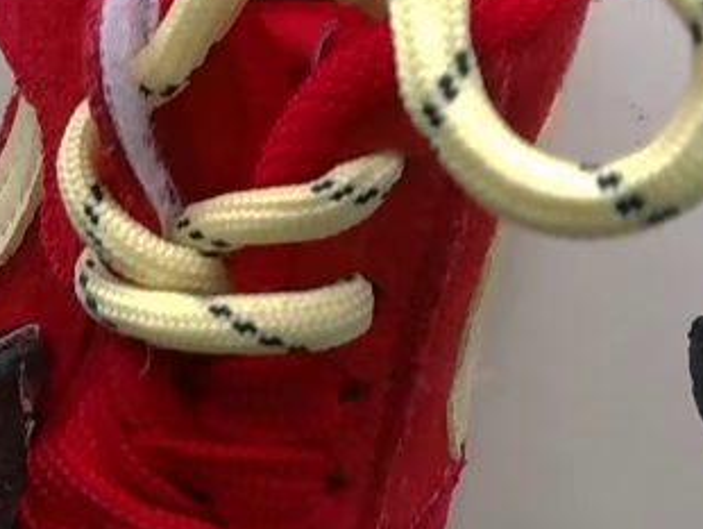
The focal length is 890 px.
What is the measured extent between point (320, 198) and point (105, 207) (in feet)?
0.068

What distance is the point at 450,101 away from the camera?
0.201 feet

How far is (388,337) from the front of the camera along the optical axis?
8.8 centimetres

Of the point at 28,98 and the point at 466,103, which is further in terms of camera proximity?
the point at 28,98

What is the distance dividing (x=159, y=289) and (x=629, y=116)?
84 millimetres

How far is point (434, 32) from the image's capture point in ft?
0.205

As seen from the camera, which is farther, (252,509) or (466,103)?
(252,509)

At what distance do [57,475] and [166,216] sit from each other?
0.092ft

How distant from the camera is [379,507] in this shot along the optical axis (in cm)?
9.4

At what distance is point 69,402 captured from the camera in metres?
0.091

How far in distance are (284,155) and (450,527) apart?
62 mm

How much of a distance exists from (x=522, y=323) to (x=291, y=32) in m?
0.062

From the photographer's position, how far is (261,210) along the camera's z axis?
0.258ft

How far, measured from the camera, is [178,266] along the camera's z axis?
81mm

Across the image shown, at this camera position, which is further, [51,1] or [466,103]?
[51,1]

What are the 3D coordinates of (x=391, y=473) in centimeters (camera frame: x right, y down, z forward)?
(0.4, 2.2, 9.3)

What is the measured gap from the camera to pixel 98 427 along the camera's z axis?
0.287 feet

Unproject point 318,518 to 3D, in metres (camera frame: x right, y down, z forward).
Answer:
(-0.003, 0.026, 0.090)

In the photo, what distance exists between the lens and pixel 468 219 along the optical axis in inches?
3.38

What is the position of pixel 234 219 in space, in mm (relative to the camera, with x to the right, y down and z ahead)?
(-11, -4, 79)
